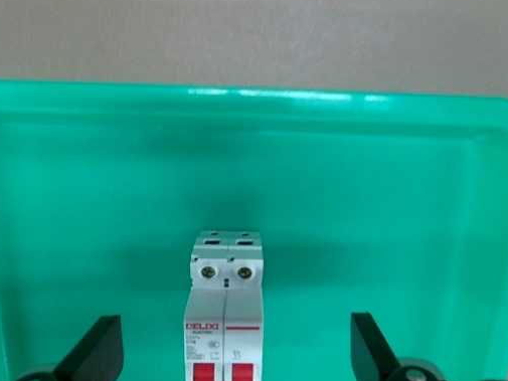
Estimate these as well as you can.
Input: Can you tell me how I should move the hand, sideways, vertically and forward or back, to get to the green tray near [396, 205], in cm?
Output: 9.2 cm to the right / 3.6 cm up / 7.1 cm forward
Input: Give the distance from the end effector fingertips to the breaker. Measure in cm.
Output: 1.5 cm
